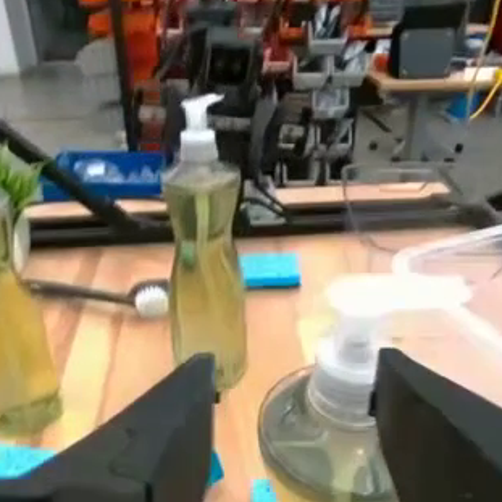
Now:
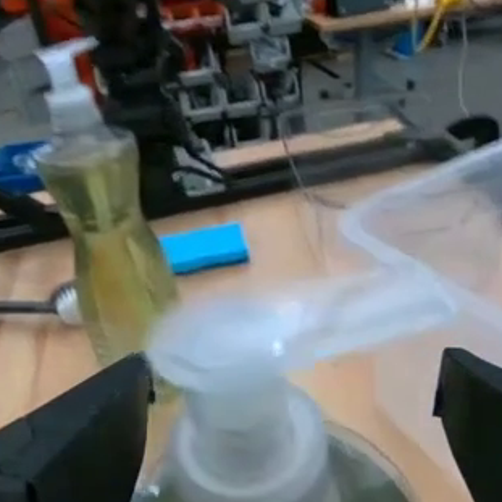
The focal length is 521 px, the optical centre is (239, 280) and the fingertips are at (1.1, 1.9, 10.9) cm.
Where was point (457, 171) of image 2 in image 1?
[492, 237]
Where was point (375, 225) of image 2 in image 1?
[420, 270]
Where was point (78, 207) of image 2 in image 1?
[184, 222]
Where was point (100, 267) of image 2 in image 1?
[193, 273]
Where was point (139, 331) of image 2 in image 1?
[213, 332]
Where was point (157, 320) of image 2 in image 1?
[232, 324]
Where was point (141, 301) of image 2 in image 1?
[220, 306]
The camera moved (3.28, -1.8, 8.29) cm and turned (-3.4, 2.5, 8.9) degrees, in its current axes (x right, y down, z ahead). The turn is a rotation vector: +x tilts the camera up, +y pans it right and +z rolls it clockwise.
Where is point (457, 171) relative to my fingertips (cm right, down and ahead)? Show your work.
Same point in image 1: (492, 237)
Lens distortion: small
Corrected for the turn = (492, 237) rotated by (3.4, -2.5, -8.9) degrees = (455, 170)
Parallax in x = 455 - 457 = -2 px, too small to triangulate
Depth by eye ≈ 32.7 cm
Right of the camera = (x - centre x) · depth / focal length = (457 - 239) · 32.7 / 521 = 13.7 cm
Down from the camera = (y - centre y) · depth / focal length = (171 - 280) · 32.7 / 521 = -6.8 cm
Offset = (right, down, depth) - fingertips = (13.7, -6.8, 32.7) - (1.1, 1.9, 10.9) = (12.6, -8.7, 21.8) cm
Between the fingers? no
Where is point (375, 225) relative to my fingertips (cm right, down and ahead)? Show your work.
Same point in image 1: (420, 270)
Lens distortion: small
Corrected for the turn = (420, 270) rotated by (3.4, -2.5, -8.9) degrees = (390, 214)
Parallax in x = 390 - 375 = 15 px
Pixels from centre = 390 - 239 = 151 px
Depth = (focal length · move right - pixels from centre · move ahead) / parallax = (521 · 3.28 - 151 · 8.29) / 15 = (1708.88 - 1251.79) / 15 = 457.09 / 15 = 30.5 cm
Right of the camera = (x - centre x) · depth / focal length = (375 - 239) · 30.5 / 521 = 8.0 cm
Down from the camera = (y - centre y) · depth / focal length = (225 - 280) · 30.5 / 521 = -3.2 cm
Offset = (right, down, depth) - fingertips = (8.0, -3.2, 30.5) - (1.1, 1.9, 10.9) = (6.9, -5.1, 19.6) cm
Between the fingers? no
